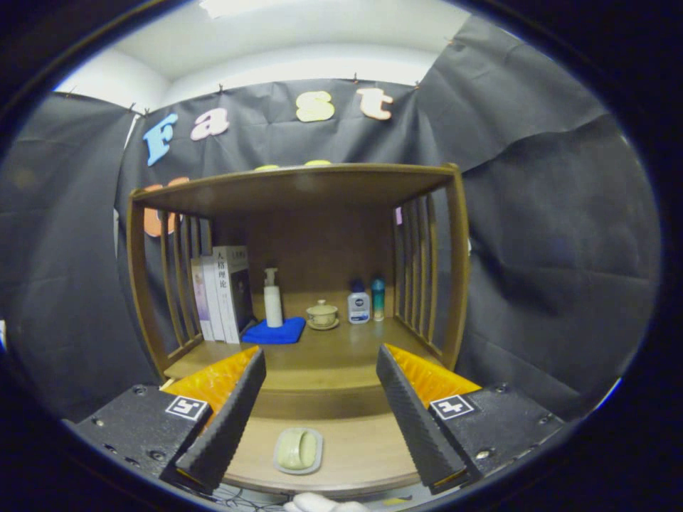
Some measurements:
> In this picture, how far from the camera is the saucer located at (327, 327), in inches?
22.6 inches
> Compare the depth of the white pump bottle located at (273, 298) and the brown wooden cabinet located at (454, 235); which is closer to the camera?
the brown wooden cabinet
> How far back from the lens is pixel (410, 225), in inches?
20.4 inches
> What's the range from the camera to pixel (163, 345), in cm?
30.7 centimeters
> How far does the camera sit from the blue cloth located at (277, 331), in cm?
53.3 centimeters
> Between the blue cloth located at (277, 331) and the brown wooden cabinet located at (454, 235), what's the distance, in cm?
47.1 centimeters
